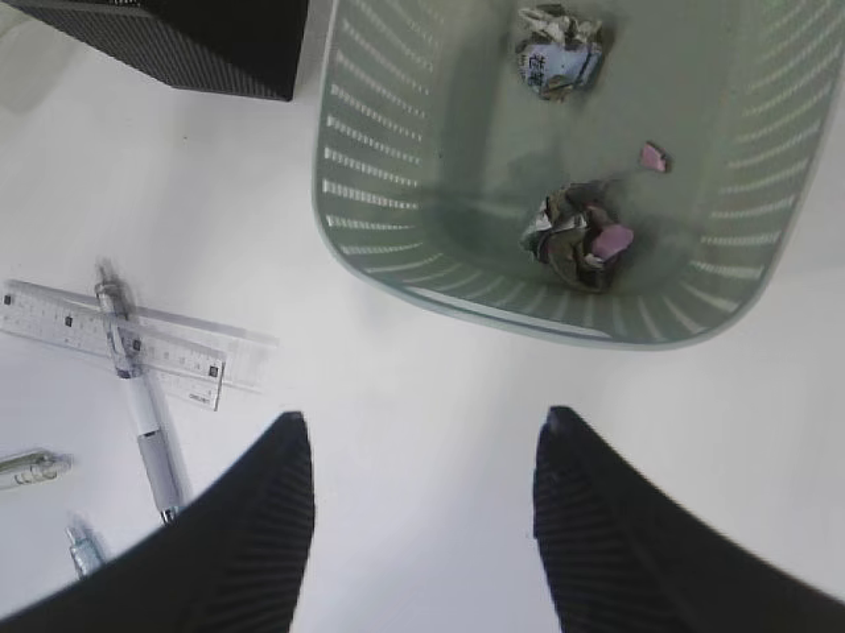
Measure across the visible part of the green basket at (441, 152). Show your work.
Physical size ~ 15.1 cm
Opposite edges: (316, 173), (811, 173)
Apparent size = 811 - 316 = 495 px
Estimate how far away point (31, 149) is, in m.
0.37
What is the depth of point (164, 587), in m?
0.07
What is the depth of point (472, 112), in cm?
29.9
